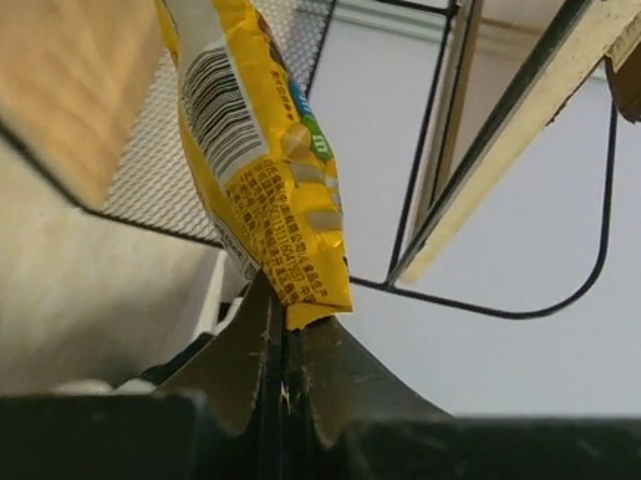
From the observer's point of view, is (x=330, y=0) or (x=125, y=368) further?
(x=125, y=368)

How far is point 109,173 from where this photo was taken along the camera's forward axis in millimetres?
306

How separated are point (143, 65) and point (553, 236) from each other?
672 millimetres

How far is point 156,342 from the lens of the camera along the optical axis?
544 mm

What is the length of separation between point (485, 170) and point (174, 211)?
189 mm

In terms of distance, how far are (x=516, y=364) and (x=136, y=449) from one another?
0.866m

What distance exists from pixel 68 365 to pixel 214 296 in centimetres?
39.8

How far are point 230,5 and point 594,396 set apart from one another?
83.5 centimetres

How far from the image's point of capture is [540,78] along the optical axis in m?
0.134

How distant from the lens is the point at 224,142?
0.125 meters

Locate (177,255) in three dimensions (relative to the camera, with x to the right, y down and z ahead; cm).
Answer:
(-12.2, 1.3, 53.8)

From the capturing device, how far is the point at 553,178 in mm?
851

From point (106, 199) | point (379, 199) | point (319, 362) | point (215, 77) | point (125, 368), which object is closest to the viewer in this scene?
point (319, 362)

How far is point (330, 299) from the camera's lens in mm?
119

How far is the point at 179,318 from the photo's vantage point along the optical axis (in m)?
0.603

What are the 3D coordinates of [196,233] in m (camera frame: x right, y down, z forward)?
(-0.062, -0.004, 0.316)

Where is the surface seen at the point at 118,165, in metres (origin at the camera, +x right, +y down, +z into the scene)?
(-0.102, -0.038, 0.314)

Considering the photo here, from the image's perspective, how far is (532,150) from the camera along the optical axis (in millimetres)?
853

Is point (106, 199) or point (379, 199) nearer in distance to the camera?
point (106, 199)

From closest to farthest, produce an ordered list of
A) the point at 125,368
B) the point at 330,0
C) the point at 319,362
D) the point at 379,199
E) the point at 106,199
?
the point at 319,362, the point at 106,199, the point at 330,0, the point at 125,368, the point at 379,199

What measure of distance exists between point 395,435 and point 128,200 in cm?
30.0

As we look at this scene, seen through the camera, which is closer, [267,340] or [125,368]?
[267,340]

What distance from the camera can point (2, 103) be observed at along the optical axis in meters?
0.204
